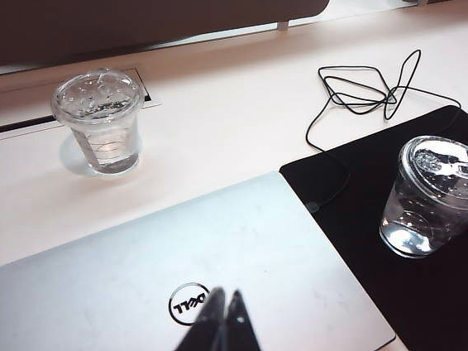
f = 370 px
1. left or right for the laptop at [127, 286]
Left.
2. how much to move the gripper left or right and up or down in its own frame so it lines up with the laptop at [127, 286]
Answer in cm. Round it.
Left: 12 centimetres / down: 21 centimetres.
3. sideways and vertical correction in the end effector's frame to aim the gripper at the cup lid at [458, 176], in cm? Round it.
Right: 19 centimetres / down: 12 centimetres.
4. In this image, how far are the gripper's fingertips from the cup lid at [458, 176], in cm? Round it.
33 centimetres.
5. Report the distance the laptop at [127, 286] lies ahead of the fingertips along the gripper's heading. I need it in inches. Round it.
8 inches.
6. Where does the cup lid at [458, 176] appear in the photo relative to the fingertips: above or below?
Above.
